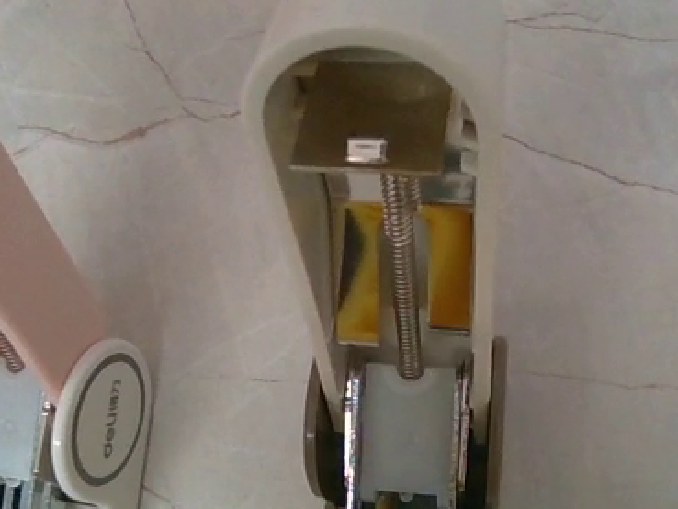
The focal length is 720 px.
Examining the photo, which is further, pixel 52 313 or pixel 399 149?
pixel 52 313

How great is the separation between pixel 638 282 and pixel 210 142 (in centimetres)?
7.8

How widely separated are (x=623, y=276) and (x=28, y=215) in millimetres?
88

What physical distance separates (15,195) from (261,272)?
0.045 metres

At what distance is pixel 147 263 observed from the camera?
0.436 ft

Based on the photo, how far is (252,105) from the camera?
0.198 feet

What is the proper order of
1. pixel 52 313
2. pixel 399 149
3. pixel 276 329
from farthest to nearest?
1. pixel 276 329
2. pixel 52 313
3. pixel 399 149

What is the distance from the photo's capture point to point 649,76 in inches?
4.69

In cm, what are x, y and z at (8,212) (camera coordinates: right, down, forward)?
(-4.0, -0.5, 9.2)

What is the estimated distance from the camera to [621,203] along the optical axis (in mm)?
117

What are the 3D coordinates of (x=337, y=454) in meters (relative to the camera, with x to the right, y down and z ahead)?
(0.000, 0.028, 0.100)

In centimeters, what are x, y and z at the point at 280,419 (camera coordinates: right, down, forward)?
(-1.0, 2.9, 12.3)

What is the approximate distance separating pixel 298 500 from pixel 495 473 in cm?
3.9

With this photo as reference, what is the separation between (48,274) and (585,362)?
8.2 cm

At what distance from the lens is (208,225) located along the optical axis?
0.432ft

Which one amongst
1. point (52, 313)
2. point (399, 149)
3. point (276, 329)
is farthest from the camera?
point (276, 329)

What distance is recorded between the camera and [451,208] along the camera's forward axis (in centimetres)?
7.4

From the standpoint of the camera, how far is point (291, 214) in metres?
0.069

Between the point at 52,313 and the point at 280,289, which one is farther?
the point at 280,289

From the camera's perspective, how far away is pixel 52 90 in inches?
5.60

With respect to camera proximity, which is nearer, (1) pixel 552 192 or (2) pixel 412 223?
(2) pixel 412 223

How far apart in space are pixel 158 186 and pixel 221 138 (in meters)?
0.014

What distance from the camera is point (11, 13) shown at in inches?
5.76
